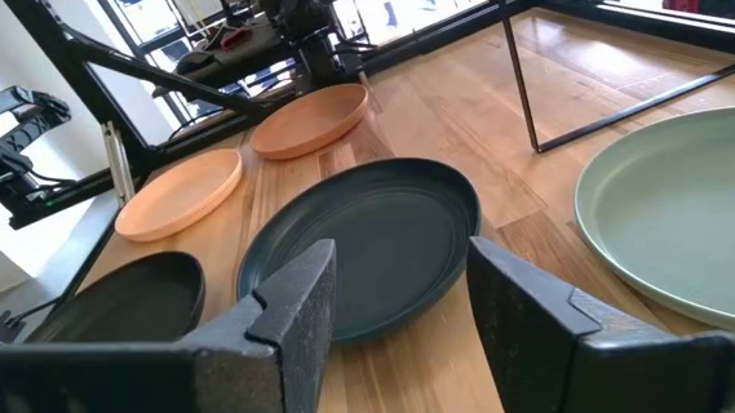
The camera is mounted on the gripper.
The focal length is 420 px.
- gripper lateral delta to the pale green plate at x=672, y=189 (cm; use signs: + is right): 20.0
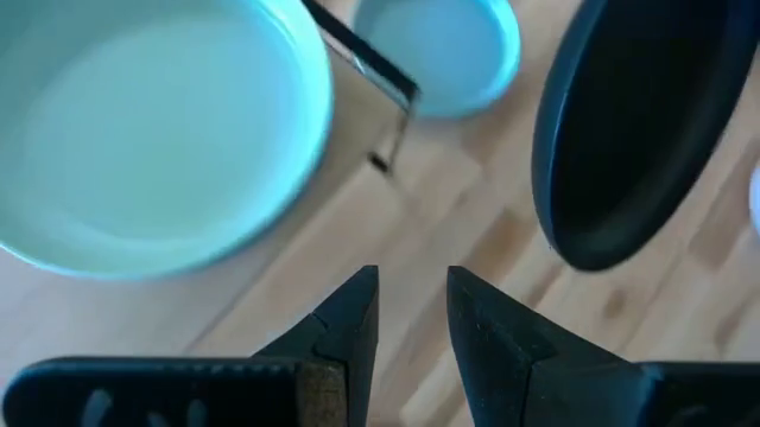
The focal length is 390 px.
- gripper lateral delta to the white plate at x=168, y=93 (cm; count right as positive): -13.9
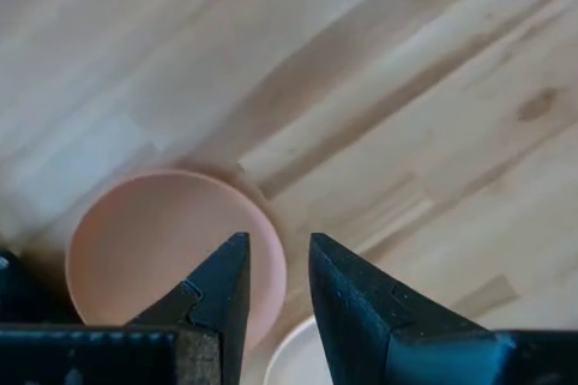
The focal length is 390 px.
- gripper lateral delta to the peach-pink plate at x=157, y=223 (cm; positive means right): -9.1
